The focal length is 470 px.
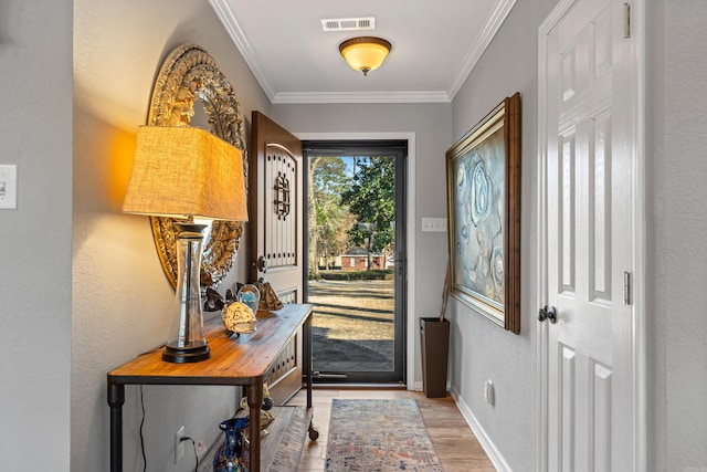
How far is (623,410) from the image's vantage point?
1340 mm

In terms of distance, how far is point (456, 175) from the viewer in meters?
3.58

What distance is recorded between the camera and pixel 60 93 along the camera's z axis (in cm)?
127

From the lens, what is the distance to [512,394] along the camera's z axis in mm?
2381

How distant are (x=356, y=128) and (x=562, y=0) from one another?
2352mm

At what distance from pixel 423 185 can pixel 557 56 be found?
214 cm

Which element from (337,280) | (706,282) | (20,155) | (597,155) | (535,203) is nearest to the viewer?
(706,282)

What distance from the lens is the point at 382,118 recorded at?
13.1 feet

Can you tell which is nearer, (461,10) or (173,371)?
(173,371)

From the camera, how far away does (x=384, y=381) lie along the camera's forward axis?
414 centimetres

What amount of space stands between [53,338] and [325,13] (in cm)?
207

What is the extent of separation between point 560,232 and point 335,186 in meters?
2.60

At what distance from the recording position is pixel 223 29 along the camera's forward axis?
2.58m

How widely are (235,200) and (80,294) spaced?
56 centimetres

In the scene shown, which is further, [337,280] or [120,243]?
[337,280]

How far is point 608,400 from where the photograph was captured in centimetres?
144

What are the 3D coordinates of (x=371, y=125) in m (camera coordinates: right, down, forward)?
(0.16, -0.94, 4.00)

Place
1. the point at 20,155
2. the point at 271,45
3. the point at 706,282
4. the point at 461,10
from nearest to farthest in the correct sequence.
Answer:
the point at 706,282, the point at 20,155, the point at 461,10, the point at 271,45

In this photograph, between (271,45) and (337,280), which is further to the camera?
(337,280)

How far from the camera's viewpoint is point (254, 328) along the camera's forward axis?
6.27 ft

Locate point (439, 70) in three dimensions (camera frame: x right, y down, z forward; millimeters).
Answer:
(624, -1208, 3428)

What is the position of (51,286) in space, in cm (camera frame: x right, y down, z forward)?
(-81, 14, 127)

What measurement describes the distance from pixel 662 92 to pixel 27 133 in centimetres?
166
